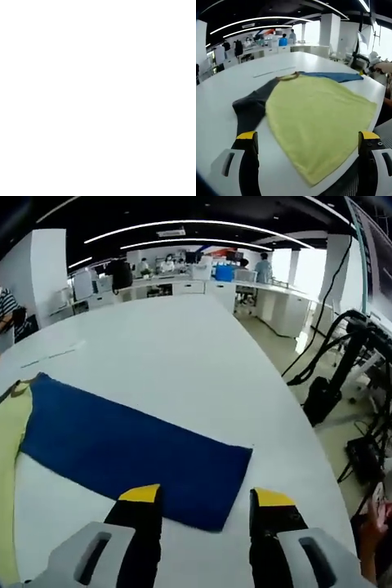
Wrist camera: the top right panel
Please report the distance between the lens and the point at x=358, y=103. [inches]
Roughly 10.2in from the viewpoint.
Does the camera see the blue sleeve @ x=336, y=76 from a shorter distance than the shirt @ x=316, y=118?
No
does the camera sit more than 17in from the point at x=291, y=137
No
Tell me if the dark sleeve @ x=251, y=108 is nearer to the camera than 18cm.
No
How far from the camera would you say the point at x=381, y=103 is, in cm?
Its depth is about 24.1cm.
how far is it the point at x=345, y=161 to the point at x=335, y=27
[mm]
Estimated: 4670mm.
